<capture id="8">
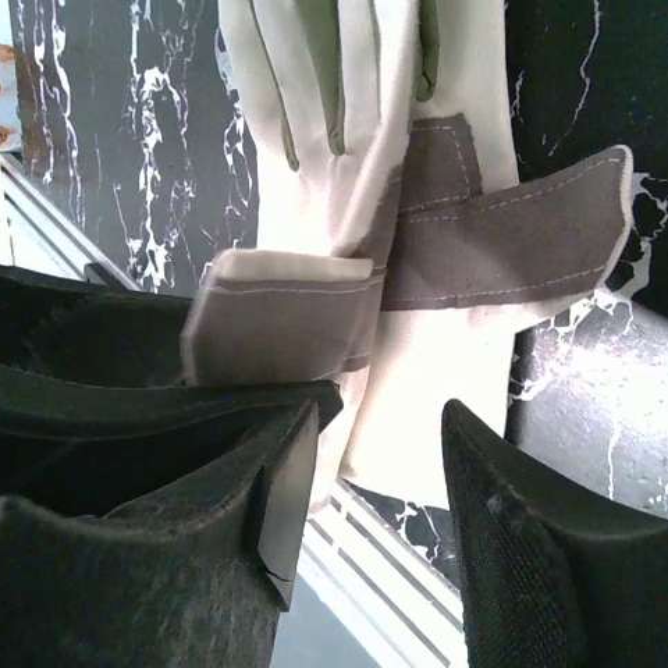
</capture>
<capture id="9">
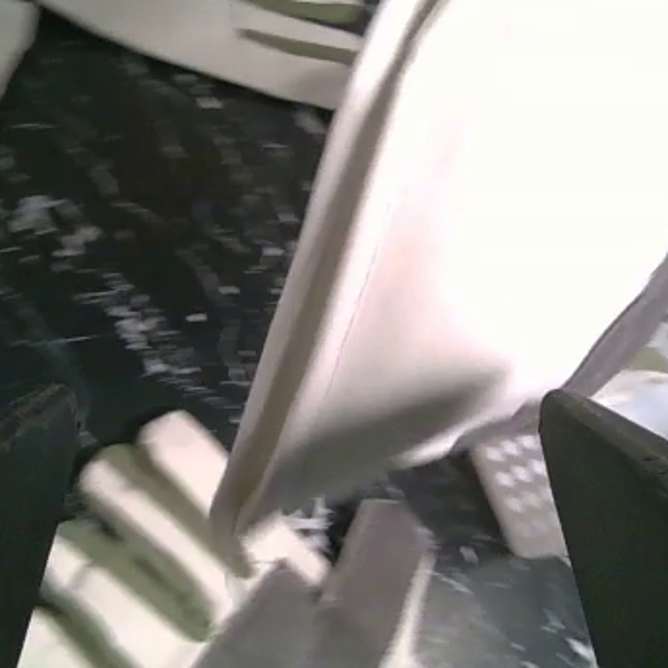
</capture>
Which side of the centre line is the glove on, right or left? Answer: Left
